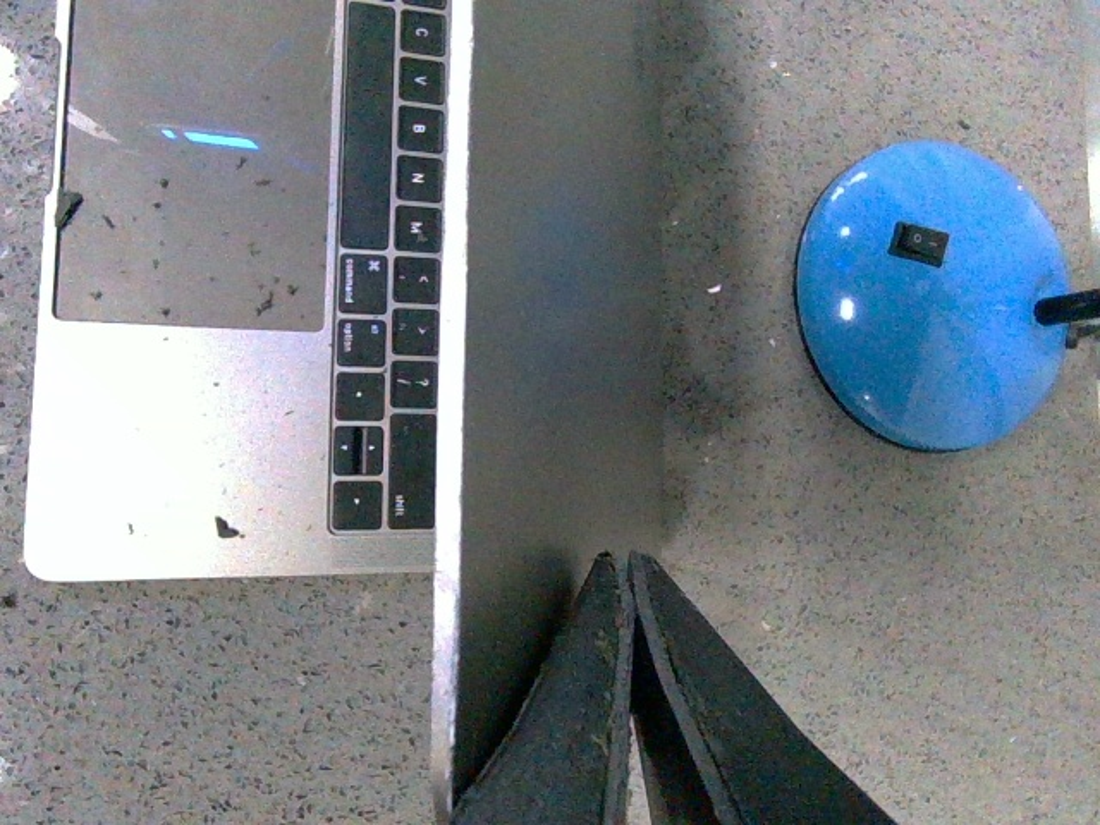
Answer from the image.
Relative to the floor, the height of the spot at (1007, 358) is 2.1cm.
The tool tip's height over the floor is 15.7cm.
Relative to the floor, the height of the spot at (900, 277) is 2.3cm.
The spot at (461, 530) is 18.6cm above the floor.
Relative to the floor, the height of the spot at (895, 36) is 0.0cm.
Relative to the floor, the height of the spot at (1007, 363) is 2.1cm.
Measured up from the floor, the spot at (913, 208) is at 2.1cm.
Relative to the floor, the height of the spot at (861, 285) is 1.9cm.
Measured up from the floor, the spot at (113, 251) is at 0.0cm.
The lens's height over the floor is 25.3cm.
